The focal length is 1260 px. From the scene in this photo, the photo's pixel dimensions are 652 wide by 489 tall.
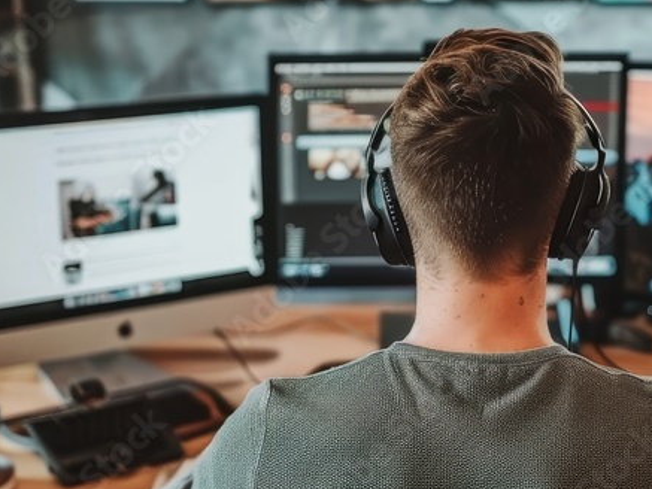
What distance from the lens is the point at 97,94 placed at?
2991 mm

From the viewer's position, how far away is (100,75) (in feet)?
9.79

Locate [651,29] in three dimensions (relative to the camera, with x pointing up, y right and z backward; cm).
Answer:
(50, 75, -285)

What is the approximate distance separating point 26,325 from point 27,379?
0.21 metres

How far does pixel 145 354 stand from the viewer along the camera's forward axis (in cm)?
220

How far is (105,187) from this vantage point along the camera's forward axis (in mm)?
1938

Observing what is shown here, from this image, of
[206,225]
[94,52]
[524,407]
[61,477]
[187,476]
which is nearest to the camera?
[524,407]

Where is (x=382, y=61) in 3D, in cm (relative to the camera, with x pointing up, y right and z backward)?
(30, 9, -206)

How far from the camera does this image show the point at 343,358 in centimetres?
212

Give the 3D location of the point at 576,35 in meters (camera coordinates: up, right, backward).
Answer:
(0.48, 0.58, -2.87)

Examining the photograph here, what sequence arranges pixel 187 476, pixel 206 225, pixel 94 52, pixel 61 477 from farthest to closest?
pixel 94 52 > pixel 206 225 > pixel 61 477 > pixel 187 476

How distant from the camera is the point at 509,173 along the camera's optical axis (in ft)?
3.56

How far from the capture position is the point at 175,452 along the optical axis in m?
1.77

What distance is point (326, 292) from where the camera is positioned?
110 inches

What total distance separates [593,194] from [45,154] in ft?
2.90

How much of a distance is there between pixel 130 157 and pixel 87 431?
43cm

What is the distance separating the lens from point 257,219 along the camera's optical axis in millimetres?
2088

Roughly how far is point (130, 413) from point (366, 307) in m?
0.70

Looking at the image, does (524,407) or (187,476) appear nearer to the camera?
(524,407)

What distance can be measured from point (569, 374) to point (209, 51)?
6.61 feet

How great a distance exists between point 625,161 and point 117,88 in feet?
4.60

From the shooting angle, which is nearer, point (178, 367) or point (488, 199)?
point (488, 199)

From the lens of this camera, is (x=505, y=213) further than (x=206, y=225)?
No
